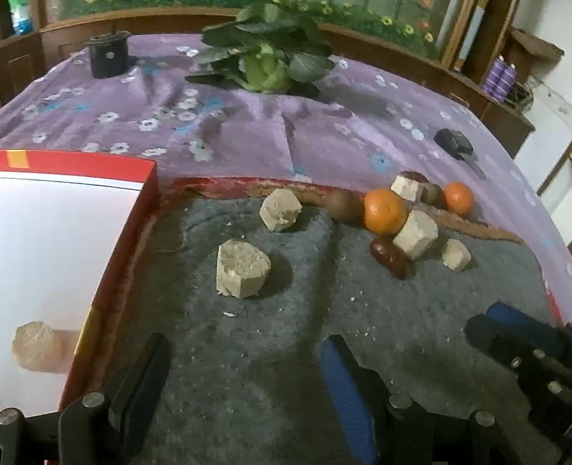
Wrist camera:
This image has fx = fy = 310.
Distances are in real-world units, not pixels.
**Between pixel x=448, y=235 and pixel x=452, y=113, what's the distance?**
about 42.1 cm

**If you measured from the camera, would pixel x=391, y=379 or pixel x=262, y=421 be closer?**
pixel x=262, y=421

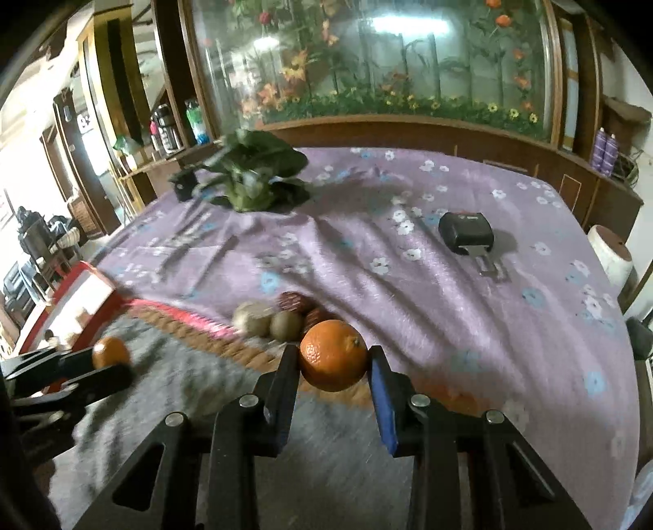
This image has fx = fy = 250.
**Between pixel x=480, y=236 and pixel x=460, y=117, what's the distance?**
about 102.7 cm

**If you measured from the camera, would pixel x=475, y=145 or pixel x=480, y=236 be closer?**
pixel x=480, y=236

